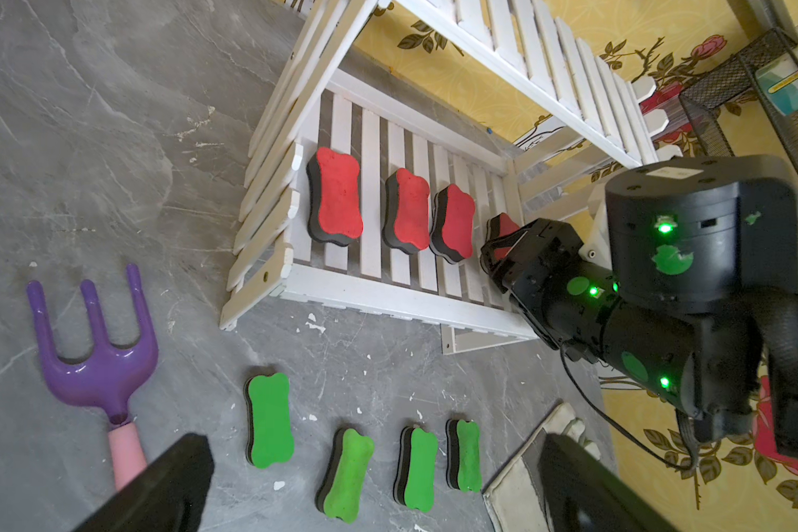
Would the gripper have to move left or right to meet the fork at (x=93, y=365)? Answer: Left
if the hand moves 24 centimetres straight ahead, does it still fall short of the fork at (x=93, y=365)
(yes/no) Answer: No
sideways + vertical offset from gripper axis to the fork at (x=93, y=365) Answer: Left: 21.4 centimetres / down: 10.5 centimetres
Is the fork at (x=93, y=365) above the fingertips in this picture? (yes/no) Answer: Yes
